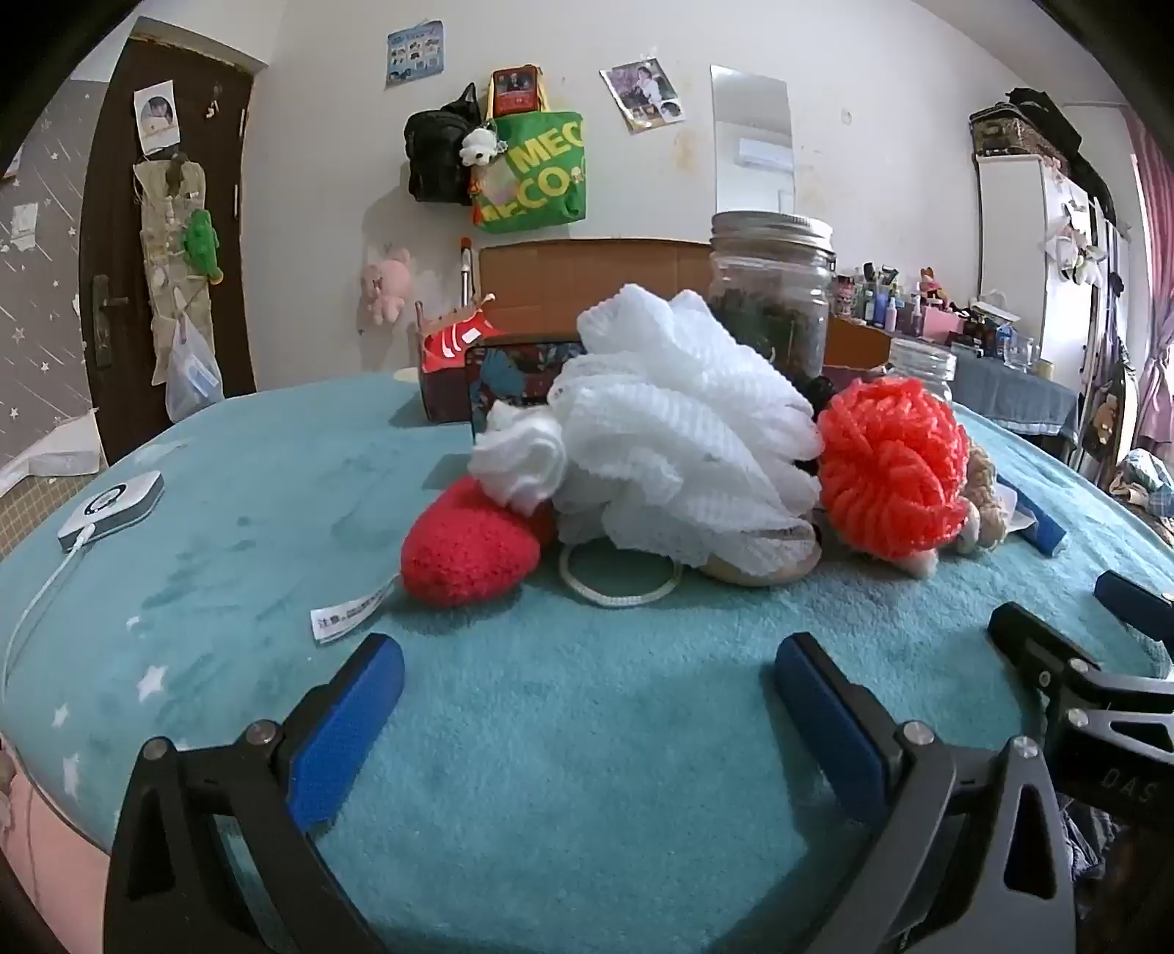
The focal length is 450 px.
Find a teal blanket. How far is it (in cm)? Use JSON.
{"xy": [577, 776], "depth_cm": 8.2}
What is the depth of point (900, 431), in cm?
10.7
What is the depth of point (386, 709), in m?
0.09
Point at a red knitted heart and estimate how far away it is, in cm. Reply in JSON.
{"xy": [467, 551], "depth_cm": 11.4}
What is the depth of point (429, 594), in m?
0.11
